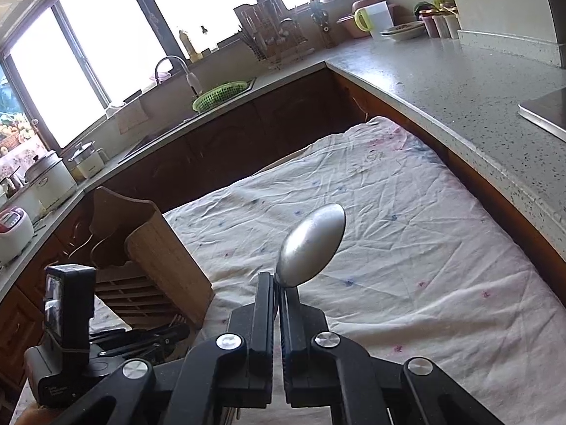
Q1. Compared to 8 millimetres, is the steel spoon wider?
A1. yep

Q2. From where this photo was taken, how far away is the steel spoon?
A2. 106 millimetres

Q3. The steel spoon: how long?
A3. 36 millimetres

